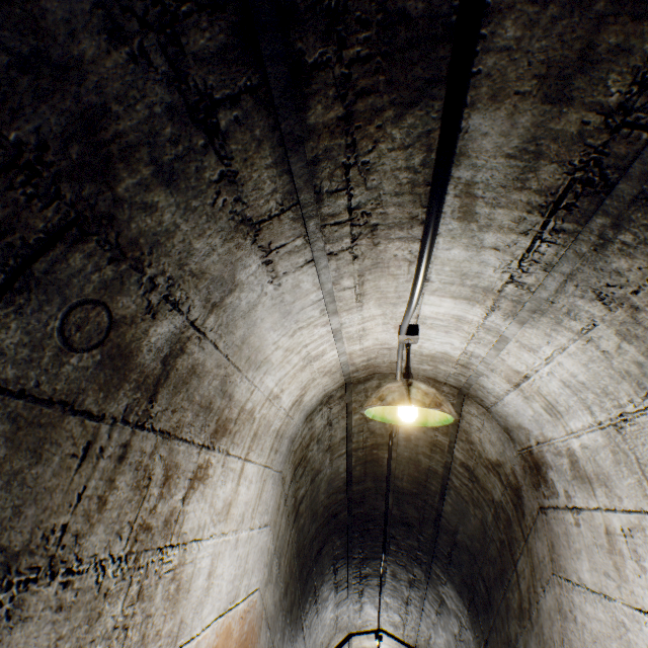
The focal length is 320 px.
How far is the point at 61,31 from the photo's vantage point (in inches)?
19.1

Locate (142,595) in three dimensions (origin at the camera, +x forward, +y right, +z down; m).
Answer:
(0.99, -0.55, 0.83)

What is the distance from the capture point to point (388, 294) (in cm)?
157

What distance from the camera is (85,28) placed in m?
0.50

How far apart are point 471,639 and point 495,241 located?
393 cm

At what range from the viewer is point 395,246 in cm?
127

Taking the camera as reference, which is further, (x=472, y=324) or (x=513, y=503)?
(x=513, y=503)

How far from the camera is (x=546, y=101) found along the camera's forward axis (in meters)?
0.76

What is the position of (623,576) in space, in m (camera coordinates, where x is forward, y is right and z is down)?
(1.33, 1.23, 1.04)

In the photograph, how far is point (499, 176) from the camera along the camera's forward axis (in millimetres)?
954

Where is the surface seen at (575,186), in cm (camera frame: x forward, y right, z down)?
(89, 69, -38)

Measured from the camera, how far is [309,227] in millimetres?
1064

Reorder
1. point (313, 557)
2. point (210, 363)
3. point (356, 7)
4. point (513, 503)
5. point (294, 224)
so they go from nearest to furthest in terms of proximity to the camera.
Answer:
point (356, 7) < point (294, 224) < point (210, 363) < point (513, 503) < point (313, 557)

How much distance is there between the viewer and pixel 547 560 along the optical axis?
1.92m

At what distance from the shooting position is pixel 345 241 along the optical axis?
1.20m

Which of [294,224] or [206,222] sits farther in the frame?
[294,224]

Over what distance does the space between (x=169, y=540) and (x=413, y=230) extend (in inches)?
54.5

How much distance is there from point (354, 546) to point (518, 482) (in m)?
2.16

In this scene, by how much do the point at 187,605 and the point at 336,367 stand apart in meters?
1.37

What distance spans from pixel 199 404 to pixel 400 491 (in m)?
2.65

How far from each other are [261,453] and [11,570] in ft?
4.22

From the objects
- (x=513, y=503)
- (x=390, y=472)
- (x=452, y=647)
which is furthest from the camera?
(x=452, y=647)

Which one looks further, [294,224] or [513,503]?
[513,503]
